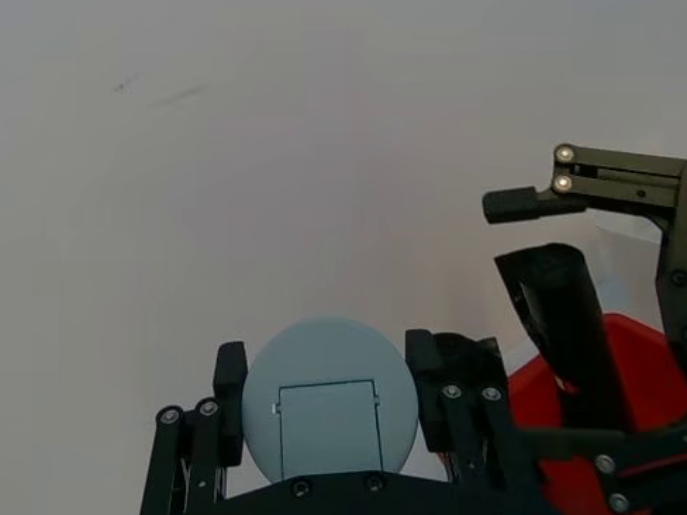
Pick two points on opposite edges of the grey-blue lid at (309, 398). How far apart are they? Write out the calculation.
Actual size ≈ 5.1 cm
Edge pixels: (242, 404), (414, 390)
Apparent size = √((414 − 242)² + (404 − 390)²) = 173 px
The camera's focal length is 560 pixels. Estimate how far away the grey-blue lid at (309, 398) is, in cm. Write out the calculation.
Distance from the camera = focal length × actual size / apparent size = 560 × 5.1 / 173 = 16.5 cm
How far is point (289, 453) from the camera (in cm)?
16.0
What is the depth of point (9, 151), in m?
0.349
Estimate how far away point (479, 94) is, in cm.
46.9
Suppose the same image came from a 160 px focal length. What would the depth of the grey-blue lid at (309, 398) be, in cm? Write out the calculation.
Distance from the camera = focal length × actual size / apparent size = 160 × 5.1 / 173 = 4.7 cm
